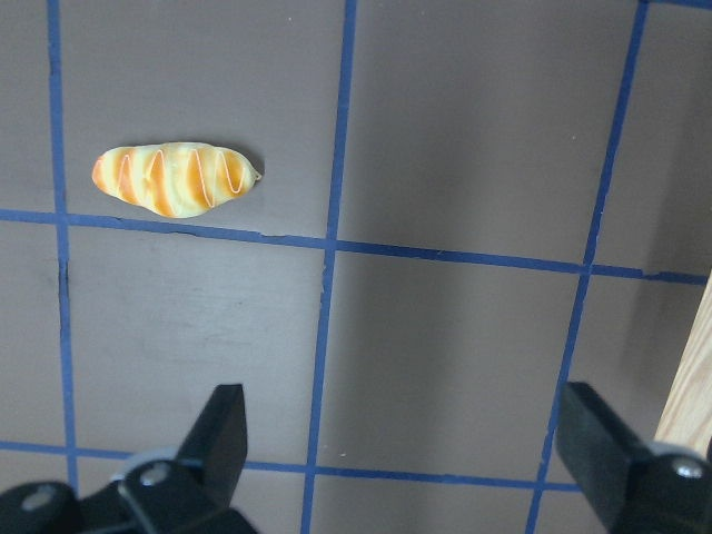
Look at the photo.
> Which of the spot at pixel (196,131) and the spot at pixel (435,443) is at the greater distance from the camera?
a. the spot at pixel (435,443)
b. the spot at pixel (196,131)
a
> Which of the spot at pixel (38,411) and the spot at pixel (403,23) is at the greater distance from the camera?
a. the spot at pixel (38,411)
b. the spot at pixel (403,23)
a
> Guess how far the spot at pixel (343,361) is from the lens.
a. 137 mm
b. 502 mm
c. 71 mm
d. 262 mm
b
> distance camera the spot at pixel (645,174)
a. 1894 mm
b. 740 mm
c. 463 mm
d. 1184 mm
c
> Is the spot at pixel (279,161) more than 1000 mm from where the picture was taken?
a. Yes
b. No
b
